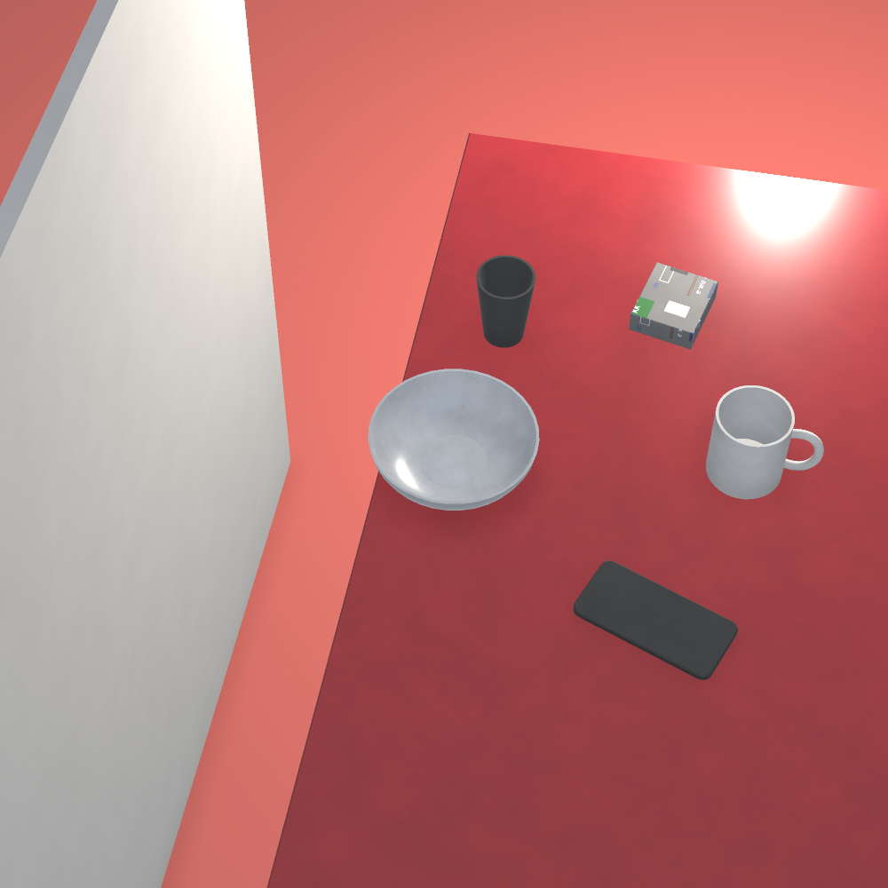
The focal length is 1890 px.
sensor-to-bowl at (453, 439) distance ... 2.06 metres
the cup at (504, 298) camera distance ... 2.07 metres
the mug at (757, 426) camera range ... 2.04 metres
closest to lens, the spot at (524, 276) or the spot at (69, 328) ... the spot at (69, 328)
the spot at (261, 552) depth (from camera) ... 2.89 metres
